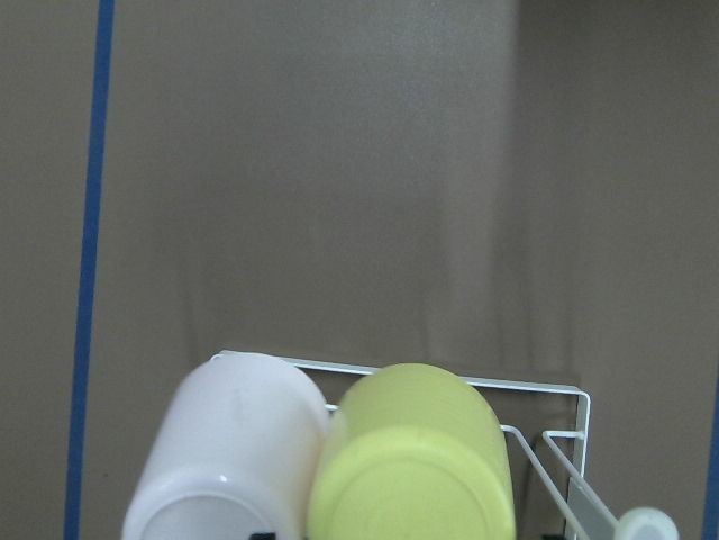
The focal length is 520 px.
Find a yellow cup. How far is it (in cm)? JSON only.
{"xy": [416, 466], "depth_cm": 16.3}
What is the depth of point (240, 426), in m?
0.183
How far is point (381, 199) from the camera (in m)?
0.322
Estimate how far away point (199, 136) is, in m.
0.324
